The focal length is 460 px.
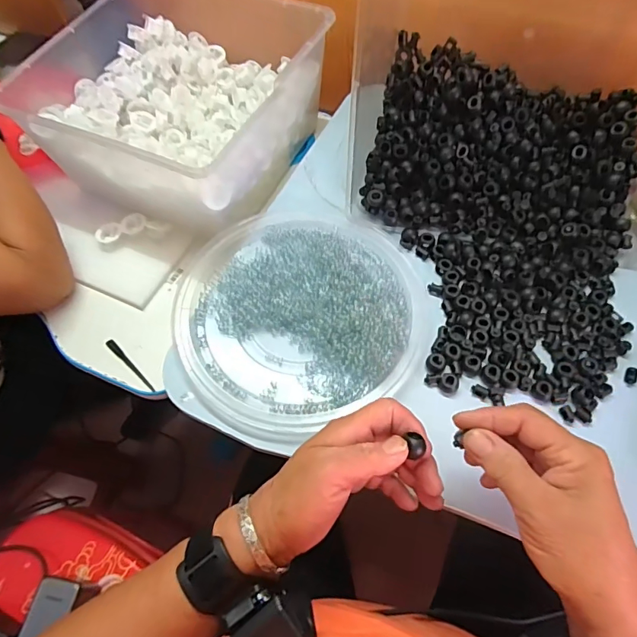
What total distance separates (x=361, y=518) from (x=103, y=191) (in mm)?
541

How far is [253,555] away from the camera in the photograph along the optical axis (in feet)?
0.94

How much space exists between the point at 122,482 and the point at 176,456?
0.16m

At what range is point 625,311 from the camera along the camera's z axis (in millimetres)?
442

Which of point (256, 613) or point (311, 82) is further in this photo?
point (311, 82)

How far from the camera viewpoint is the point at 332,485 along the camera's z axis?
11.15 inches

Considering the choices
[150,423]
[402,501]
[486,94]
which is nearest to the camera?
[402,501]

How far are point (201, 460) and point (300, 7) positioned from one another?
0.96 m

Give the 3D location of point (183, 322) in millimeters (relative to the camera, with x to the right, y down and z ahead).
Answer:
(-128, 4, 445)

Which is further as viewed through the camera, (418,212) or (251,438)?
(418,212)

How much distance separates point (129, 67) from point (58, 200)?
202 millimetres

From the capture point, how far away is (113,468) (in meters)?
0.95

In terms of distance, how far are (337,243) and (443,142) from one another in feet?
0.51

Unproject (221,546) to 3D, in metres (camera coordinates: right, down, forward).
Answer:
(-0.061, 0.145, 0.292)

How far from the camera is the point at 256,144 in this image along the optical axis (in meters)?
0.53

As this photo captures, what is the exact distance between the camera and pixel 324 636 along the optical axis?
29.0 centimetres

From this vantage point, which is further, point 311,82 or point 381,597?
point 311,82

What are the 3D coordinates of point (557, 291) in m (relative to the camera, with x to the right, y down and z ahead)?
(0.230, -0.025, 0.442)

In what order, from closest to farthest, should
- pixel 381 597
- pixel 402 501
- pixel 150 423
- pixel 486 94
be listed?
pixel 402 501 → pixel 486 94 → pixel 381 597 → pixel 150 423

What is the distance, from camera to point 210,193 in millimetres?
495

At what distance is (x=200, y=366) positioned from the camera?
424 mm

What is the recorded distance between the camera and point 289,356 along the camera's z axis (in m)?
0.43

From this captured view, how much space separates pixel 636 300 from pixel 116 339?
21.66 inches
